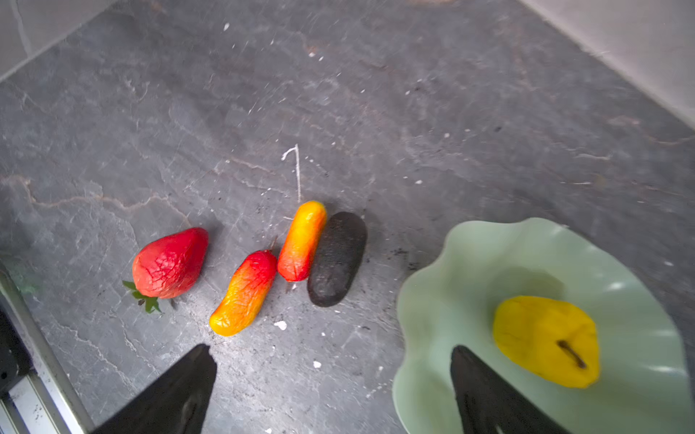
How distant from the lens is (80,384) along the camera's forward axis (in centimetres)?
24.9

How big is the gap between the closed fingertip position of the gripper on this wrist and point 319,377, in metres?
0.184

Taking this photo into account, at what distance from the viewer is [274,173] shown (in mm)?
292

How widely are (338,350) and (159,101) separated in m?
0.359

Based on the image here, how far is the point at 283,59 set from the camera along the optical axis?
12.74 inches

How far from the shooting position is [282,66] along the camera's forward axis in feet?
1.054

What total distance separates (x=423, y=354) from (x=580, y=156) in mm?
292

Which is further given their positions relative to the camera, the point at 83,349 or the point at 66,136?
the point at 66,136

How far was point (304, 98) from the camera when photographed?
0.311 m

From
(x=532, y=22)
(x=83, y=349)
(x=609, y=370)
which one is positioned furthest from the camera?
(x=532, y=22)

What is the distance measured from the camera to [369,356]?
0.251 meters

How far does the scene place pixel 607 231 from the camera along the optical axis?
0.275 meters

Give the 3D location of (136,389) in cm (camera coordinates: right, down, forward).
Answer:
(-20.7, 16.4, 24.8)

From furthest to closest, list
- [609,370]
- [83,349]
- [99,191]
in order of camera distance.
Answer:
[99,191]
[83,349]
[609,370]

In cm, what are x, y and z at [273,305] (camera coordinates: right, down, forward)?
(-7.0, 8.9, 26.2)

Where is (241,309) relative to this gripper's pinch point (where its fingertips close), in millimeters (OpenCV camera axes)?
(-91, 30, 132)

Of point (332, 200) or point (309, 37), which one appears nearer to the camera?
point (332, 200)

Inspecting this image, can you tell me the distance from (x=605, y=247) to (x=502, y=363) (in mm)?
173

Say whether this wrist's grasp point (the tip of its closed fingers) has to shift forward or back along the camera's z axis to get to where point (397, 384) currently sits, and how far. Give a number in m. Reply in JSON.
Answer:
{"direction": "forward", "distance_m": 0.101}

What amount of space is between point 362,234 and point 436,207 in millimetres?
100

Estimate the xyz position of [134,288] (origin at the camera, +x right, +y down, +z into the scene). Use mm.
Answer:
(-225, 73, 266)

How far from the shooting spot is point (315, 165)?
0.293 metres

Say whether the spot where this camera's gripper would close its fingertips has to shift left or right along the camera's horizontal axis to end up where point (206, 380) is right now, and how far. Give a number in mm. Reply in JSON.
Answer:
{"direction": "left", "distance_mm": 49}

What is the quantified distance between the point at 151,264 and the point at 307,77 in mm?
266

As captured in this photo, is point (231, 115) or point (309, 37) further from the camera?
point (309, 37)

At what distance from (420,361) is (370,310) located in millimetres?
63

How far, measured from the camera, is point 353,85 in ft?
1.032
